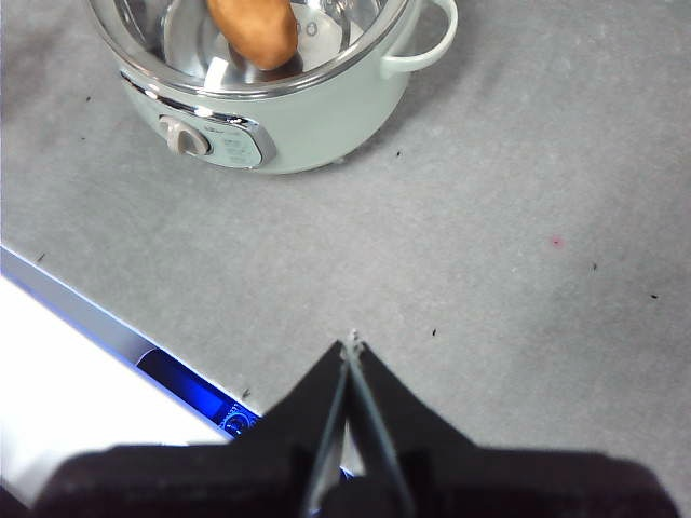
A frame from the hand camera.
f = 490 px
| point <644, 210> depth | 0.431 metres |
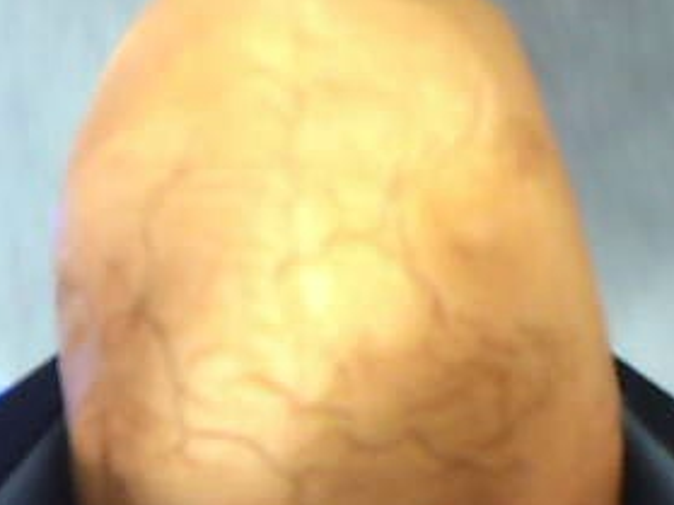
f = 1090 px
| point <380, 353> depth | 0.082 metres |
